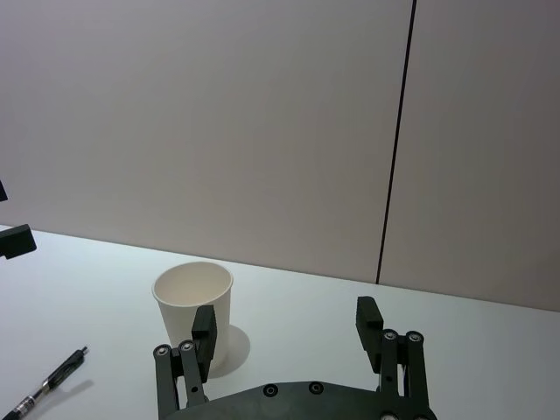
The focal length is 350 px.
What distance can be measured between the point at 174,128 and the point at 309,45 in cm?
25.0

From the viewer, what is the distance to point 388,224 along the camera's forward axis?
528mm

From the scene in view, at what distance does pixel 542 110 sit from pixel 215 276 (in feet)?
1.446

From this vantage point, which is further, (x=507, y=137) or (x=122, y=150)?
(x=122, y=150)

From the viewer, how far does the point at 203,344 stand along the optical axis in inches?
5.82

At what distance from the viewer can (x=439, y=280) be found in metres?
0.541

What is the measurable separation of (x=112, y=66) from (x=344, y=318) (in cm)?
53.0

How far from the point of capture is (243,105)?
0.515 m

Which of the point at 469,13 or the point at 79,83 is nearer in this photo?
the point at 469,13

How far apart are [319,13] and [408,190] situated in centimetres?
26.7

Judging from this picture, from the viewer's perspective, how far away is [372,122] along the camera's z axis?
47.4 centimetres

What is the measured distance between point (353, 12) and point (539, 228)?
0.379 metres

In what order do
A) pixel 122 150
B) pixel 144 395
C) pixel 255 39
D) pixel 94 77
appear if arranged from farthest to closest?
pixel 122 150, pixel 94 77, pixel 255 39, pixel 144 395

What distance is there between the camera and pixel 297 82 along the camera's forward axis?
48.0 cm

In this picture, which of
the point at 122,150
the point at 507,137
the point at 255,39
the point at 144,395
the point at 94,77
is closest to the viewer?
the point at 144,395

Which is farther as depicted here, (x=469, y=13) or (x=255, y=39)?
(x=255, y=39)

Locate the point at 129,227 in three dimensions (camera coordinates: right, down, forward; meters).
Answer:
(-0.293, 0.033, 0.674)

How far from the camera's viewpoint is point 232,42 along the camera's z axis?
482 mm

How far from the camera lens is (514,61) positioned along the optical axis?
39.7cm

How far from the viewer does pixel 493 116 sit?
427 millimetres

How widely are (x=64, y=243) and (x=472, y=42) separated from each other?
0.764 m

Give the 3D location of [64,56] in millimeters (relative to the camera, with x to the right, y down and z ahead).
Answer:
(-349, -251, 556)

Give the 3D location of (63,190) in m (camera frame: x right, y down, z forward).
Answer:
(-0.425, -0.040, 0.675)
